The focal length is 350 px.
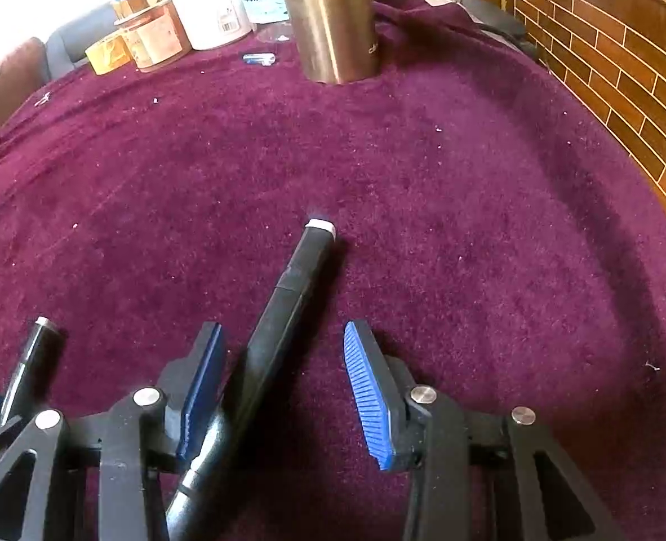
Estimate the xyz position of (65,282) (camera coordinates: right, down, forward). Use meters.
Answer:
(-0.159, 0.011, 0.164)

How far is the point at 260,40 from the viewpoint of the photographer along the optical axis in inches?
12.38

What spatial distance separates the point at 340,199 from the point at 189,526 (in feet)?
0.508

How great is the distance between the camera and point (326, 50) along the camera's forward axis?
0.707ft

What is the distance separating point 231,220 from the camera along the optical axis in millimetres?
172

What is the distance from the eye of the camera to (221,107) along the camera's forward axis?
24.2 centimetres

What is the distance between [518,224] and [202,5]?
0.383 metres

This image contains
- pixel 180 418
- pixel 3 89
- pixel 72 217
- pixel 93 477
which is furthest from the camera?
pixel 3 89

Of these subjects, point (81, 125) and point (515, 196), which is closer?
point (515, 196)

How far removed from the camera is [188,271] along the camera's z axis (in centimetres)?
15.7

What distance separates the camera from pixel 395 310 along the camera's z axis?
0.439ft

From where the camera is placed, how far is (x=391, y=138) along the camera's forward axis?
190mm

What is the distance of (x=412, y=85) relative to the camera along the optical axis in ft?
0.719

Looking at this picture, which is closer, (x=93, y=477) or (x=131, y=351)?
(x=93, y=477)

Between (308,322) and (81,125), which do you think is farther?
(81,125)

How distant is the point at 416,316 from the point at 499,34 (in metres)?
0.318

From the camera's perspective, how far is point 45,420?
0.185 ft

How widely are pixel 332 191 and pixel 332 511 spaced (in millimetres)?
143

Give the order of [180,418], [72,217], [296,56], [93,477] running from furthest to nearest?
[296,56] > [72,217] > [93,477] > [180,418]

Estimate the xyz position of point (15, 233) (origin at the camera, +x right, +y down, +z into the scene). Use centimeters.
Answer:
(-26.9, -2.6, 20.3)

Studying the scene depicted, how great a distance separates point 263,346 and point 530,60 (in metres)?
0.254

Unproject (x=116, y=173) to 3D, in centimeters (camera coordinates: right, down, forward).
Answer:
(-16.1, -7.2, 21.7)

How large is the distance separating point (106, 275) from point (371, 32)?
244 mm
